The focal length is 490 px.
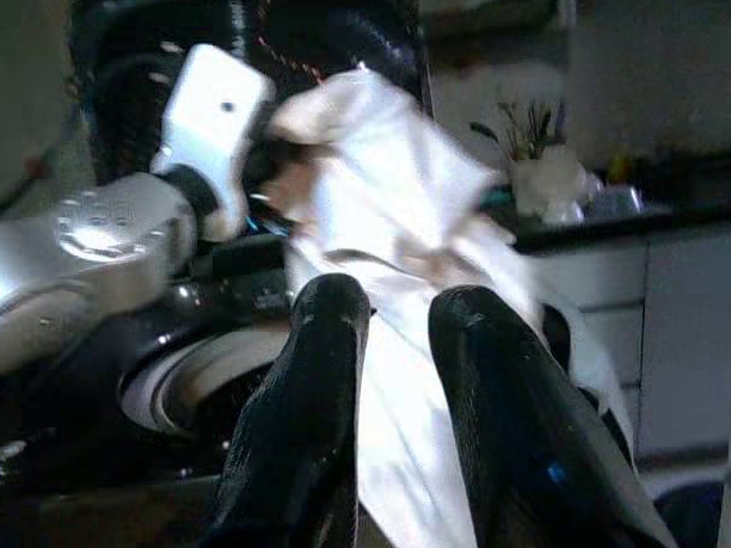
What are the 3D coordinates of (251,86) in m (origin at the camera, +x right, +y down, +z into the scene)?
(-0.060, -0.098, 0.251)

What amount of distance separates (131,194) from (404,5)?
50.9 centimetres

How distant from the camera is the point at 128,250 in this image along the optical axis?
23.4 centimetres

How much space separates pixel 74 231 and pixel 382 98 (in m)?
0.182

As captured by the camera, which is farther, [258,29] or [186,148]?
[258,29]

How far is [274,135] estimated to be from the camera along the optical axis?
274 mm

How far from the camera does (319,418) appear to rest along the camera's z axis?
0.202 feet

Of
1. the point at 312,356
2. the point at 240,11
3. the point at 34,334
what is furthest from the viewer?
the point at 240,11

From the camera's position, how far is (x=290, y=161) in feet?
0.943

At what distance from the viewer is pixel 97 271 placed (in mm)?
227

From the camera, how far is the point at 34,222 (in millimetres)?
227

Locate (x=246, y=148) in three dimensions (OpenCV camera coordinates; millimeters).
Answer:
(-64, -68, 261)

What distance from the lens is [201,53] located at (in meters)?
0.243

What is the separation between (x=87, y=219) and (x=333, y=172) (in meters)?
0.135

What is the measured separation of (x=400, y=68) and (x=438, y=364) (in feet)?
1.974

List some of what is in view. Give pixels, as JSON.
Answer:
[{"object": "hanging garment", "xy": [389, 191]}]

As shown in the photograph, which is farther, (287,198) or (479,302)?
(287,198)

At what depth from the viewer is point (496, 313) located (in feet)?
0.279
